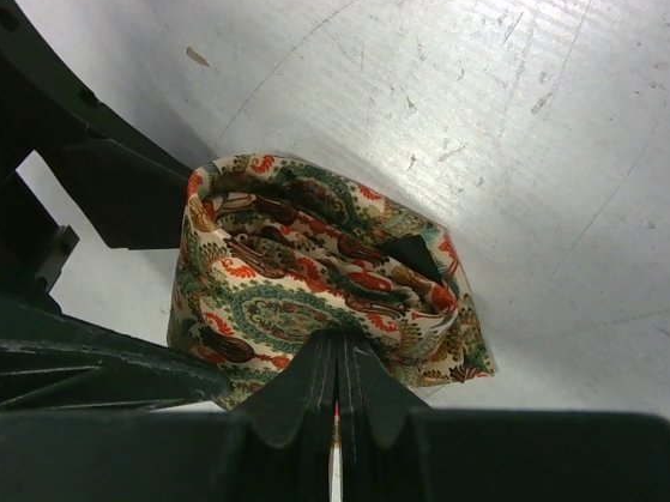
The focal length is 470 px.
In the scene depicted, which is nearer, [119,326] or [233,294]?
[233,294]

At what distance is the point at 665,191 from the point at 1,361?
0.606ft

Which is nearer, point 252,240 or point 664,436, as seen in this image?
point 664,436

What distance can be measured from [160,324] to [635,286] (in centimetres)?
22.2

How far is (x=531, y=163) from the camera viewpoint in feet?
0.45

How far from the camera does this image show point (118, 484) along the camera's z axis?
0.03m

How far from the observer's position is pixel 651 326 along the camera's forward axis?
134 millimetres

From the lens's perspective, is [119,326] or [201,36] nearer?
[201,36]

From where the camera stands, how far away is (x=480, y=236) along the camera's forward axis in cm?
15.1

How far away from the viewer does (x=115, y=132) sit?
6.64 inches

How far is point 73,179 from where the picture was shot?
180 millimetres

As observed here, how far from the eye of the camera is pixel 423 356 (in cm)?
15.1

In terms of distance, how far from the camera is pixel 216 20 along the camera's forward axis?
0.17 meters

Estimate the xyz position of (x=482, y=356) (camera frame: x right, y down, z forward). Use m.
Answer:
(0.051, 0.036, 0.160)

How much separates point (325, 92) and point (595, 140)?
85mm

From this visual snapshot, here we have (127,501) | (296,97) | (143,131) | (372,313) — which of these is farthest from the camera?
(143,131)

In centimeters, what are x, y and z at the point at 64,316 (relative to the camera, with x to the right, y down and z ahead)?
(-7.3, 1.8, 12.6)

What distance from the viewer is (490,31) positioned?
0.13 m

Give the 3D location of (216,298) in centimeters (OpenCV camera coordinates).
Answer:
(-3.6, 1.5, 14.5)

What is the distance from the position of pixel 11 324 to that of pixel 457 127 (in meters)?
0.13

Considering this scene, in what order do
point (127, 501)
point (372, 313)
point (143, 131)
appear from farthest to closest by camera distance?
point (143, 131) > point (372, 313) > point (127, 501)

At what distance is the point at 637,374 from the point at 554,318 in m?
0.03

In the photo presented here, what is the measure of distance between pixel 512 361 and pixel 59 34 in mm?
243
